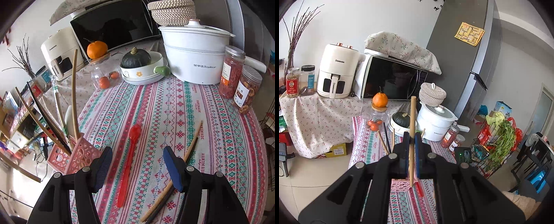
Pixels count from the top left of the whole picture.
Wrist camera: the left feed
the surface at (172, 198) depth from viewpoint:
0.137m
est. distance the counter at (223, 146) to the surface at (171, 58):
0.276m
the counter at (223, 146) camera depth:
0.158m
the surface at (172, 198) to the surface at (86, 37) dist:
0.601m
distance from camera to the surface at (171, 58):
0.271m
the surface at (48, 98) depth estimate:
0.481m
